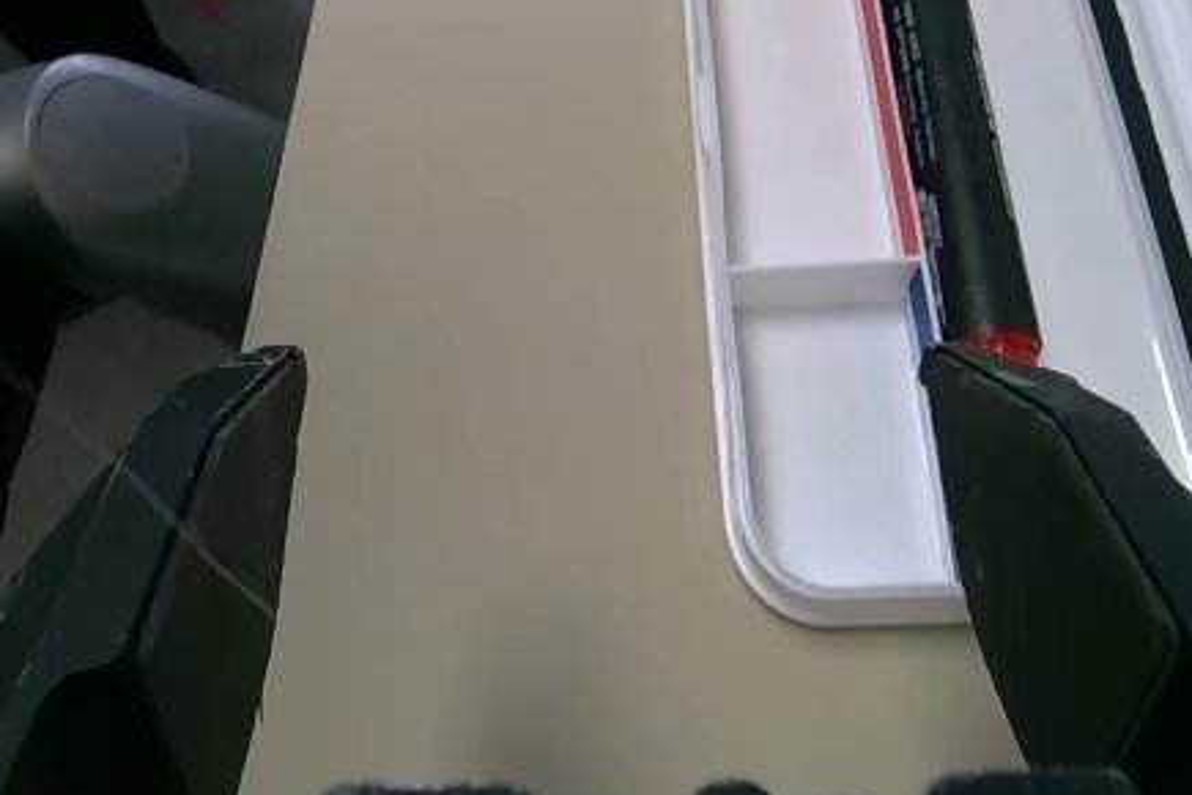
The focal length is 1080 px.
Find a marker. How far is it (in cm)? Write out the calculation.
Position in the image: (976, 270)
Opposite edges: (902, 127), (991, 110)
Size in pixels = sqrt((991 - 902)^2 + (127 - 110)^2) = 91 px
Actual size: about 1.7 cm
Distance = focal length * actual size / size in pixels = 1080 * 1.7 / 91 = 20.2 cm
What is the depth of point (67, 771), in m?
0.073
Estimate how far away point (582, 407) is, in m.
0.212
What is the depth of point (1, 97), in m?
0.398
